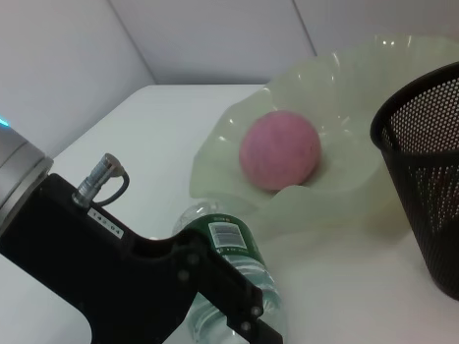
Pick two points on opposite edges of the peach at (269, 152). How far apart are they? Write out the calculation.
True span: about 6.6 cm
Edge pixels: (240, 162), (318, 137)
Apparent span = sqrt((318 - 240)^2 + (162 - 137)^2) = 82 px
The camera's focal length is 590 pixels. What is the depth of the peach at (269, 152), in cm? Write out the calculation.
Distance from the camera = focal length * true span / apparent span = 590 * 6.6 / 82 = 47.5 cm
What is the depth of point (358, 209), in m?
0.404
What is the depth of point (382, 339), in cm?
34.1
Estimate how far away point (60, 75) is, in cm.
88.1
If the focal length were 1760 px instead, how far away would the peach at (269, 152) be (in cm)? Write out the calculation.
Distance from the camera = focal length * true span / apparent span = 1760 * 6.6 / 82 = 141.7 cm
